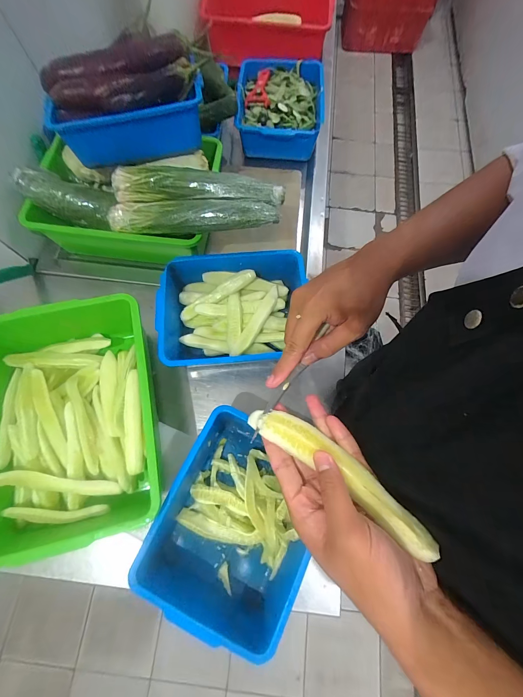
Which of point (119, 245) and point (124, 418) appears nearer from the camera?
point (124, 418)

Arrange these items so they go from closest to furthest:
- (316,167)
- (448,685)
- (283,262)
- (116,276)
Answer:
1. (448,685)
2. (283,262)
3. (116,276)
4. (316,167)

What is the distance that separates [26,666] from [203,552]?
1.317 m

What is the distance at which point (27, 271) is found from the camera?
67.6 centimetres

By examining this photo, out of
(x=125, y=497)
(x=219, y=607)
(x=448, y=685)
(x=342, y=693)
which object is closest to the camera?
(x=448, y=685)

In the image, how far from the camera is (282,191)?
0.569 meters

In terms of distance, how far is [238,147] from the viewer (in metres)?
0.766

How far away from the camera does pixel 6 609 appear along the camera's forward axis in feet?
4.040

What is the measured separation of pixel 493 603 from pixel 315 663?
1536 mm

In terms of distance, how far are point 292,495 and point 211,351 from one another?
0.406 meters

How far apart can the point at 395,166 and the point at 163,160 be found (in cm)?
203.1

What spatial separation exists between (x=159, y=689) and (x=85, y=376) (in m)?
1.444

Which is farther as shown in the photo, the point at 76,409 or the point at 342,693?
the point at 342,693

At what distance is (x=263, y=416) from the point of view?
282 millimetres

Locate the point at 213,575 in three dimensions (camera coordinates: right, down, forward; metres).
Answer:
(-0.083, 0.394, 0.495)

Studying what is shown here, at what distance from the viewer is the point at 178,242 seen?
598mm

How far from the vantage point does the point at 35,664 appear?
3.639 feet

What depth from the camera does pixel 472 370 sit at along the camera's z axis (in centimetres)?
20.2

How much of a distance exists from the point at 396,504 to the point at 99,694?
66.68 inches

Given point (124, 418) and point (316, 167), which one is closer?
point (124, 418)

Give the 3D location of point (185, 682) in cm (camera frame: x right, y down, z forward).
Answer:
(-30.8, 136.1, 116.0)

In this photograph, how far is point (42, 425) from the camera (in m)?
0.513

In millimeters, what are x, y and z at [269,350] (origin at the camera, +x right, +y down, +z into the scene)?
(17, 4, 617)
